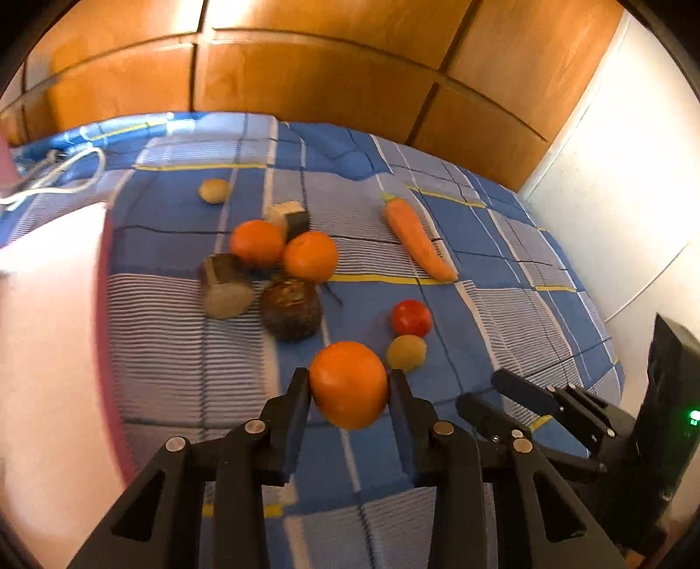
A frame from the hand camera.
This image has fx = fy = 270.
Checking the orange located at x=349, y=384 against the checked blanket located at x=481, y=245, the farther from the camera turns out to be the checked blanket.
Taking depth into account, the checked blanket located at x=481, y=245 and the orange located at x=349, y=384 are 297mm apart.
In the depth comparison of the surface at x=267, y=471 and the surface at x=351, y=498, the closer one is the surface at x=267, y=471.
